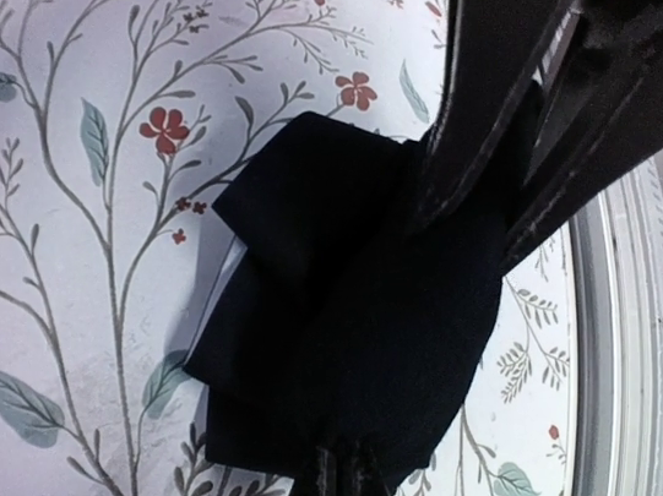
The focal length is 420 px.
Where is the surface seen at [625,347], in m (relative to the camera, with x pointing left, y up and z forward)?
(-0.172, -0.058, 0.198)

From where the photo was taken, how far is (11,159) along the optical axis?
9.3cm

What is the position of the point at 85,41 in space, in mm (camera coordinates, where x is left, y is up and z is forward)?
(81, 68, 109)

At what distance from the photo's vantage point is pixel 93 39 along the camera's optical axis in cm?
11.1

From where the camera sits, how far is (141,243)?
10.6cm

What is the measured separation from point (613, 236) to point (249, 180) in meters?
0.223

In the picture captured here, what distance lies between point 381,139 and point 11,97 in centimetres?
11.6

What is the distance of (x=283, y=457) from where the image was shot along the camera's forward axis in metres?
0.098

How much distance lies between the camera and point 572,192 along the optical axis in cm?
6.9

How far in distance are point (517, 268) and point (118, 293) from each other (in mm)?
152

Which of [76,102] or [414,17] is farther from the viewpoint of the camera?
[414,17]

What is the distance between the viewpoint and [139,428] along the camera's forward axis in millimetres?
94

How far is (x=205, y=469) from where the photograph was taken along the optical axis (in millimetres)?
98

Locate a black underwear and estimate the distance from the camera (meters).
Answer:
(353,326), 0.088 meters

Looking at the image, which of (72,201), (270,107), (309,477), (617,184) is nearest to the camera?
(309,477)

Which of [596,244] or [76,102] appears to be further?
[596,244]

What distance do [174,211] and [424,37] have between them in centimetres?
14.3

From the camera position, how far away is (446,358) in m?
0.085
